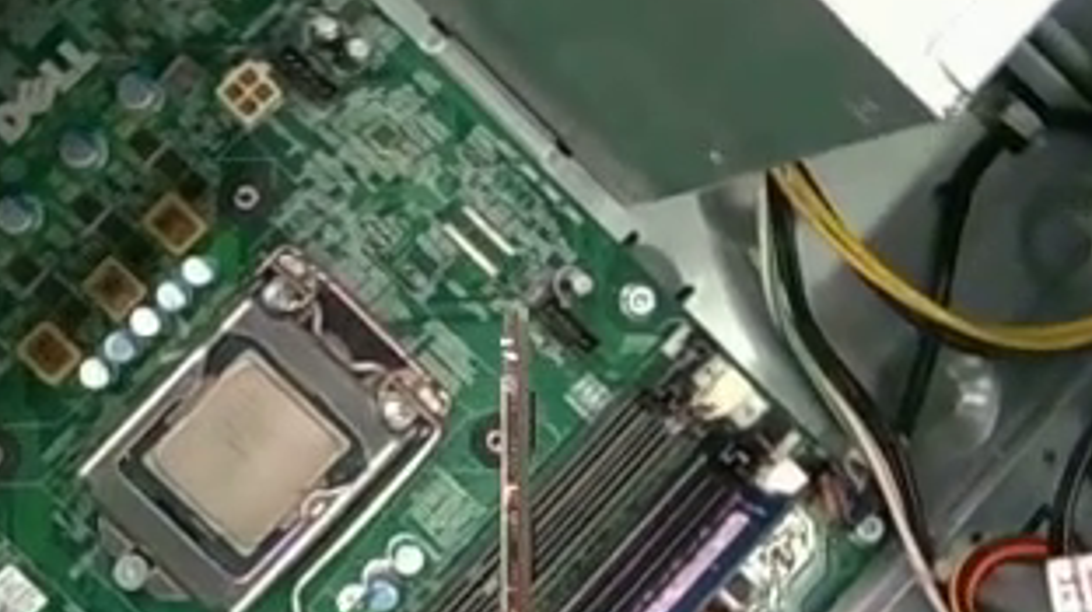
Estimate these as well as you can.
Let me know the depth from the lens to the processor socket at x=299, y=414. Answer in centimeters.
Approximately 29cm
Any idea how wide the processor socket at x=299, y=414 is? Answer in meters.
Approximately 0.05m
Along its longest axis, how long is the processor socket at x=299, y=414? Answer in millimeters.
Approximately 68mm
